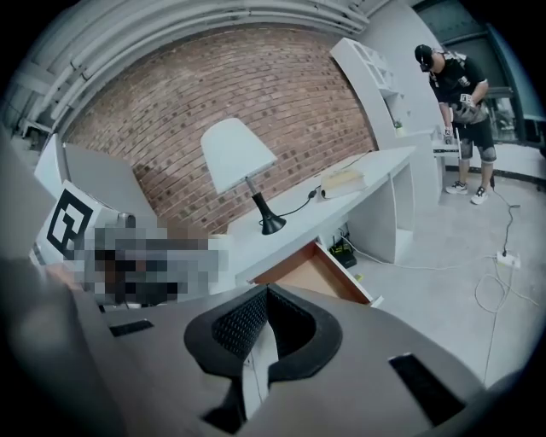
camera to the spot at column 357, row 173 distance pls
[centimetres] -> Approximately 39.1 cm
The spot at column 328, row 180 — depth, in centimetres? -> Approximately 48.7 cm
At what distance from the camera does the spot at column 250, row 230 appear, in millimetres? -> Approximately 564 mm
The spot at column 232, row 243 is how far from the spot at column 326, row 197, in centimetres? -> Approximately 41.2 cm
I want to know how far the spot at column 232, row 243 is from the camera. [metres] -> Approximately 0.524 m
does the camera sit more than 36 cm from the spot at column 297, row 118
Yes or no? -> Yes
